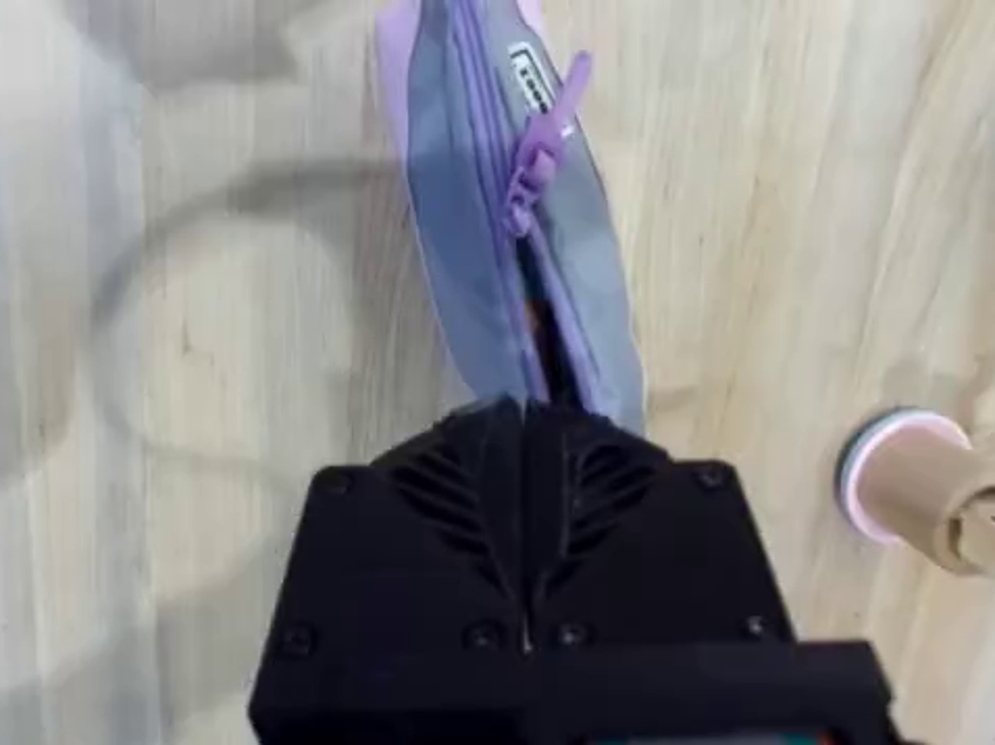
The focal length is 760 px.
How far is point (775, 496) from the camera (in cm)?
43.5
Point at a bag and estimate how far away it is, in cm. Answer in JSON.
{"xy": [511, 207], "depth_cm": 26.6}
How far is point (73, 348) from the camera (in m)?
0.34
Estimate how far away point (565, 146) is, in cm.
27.7
